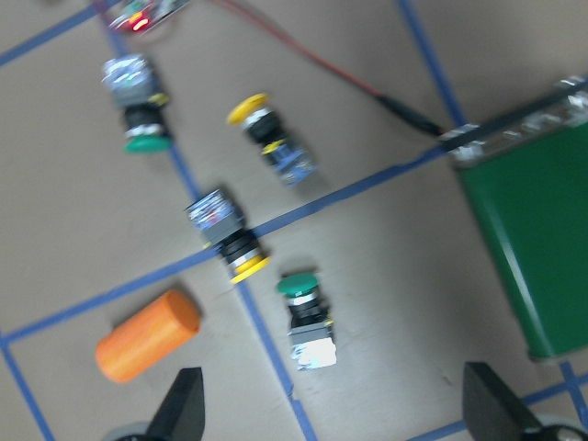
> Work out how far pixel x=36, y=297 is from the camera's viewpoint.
I'd say 40.5 centimeters.
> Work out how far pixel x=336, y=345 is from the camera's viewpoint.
I'd say 39.4 centimeters.
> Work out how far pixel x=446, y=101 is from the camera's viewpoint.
I'd say 36.7 centimeters.
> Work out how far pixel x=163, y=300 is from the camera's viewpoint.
I'd say 36.3 centimeters.
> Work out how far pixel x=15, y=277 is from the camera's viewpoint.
I'd say 40.4 centimeters.
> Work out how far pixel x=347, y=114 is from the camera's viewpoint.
I'd say 37.2 centimeters.
